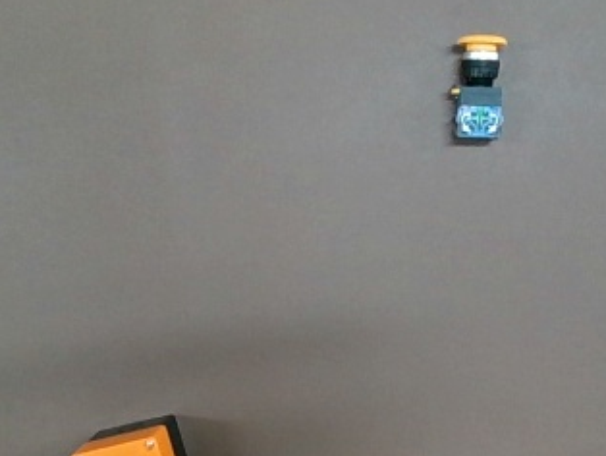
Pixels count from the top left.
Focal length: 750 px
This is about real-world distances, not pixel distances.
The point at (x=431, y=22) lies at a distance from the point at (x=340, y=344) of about 27.1 centimetres.
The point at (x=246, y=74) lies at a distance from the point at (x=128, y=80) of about 9.5 centimetres.
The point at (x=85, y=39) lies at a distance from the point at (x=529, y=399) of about 47.0 centimetres.
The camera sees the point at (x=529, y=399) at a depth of 61.6 centimetres.
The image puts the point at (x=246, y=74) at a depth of 62.4 centimetres.
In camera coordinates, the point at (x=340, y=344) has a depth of 62.8 centimetres.
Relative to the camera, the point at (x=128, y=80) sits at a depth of 63.3 centimetres.
